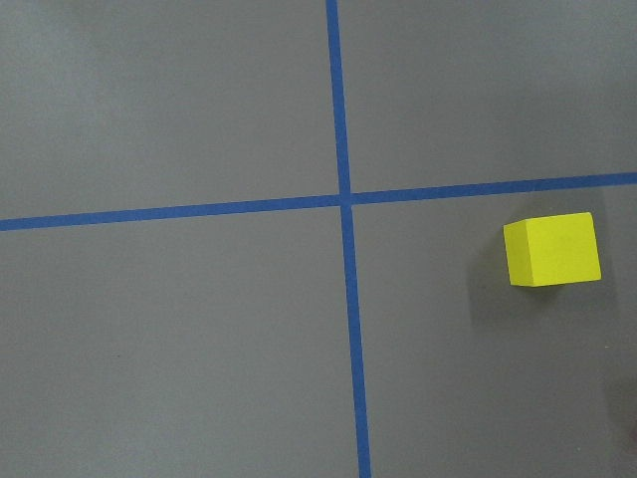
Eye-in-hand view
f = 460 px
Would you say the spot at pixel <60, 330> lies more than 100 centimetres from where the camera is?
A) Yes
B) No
B
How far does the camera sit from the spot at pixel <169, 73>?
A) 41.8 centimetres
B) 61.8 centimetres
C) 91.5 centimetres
A
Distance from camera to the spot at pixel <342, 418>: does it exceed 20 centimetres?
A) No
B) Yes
B
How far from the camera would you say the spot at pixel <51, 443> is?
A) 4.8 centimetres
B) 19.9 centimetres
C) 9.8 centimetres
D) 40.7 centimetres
D
